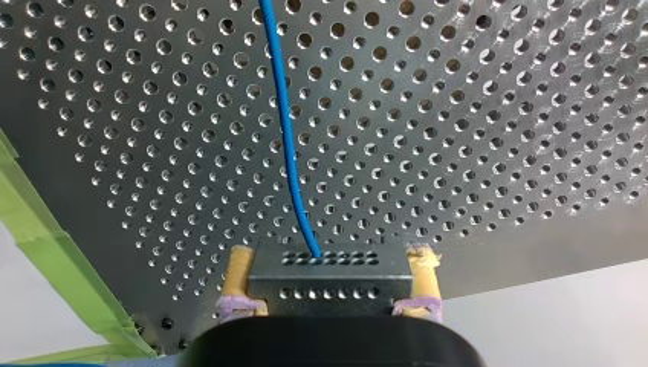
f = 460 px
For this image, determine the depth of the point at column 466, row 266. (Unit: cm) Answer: Depth: 36.9 cm.
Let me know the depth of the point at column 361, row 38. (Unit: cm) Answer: It's 27.2 cm away.
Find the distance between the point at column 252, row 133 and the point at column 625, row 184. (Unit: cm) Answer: Looks like 26.2 cm.
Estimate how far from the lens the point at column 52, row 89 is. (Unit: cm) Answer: The point at column 52, row 89 sits about 28.6 cm away.
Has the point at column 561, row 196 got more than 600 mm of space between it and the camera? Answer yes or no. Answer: no
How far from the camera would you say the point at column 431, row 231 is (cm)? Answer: The point at column 431, row 231 sits about 34.8 cm away.
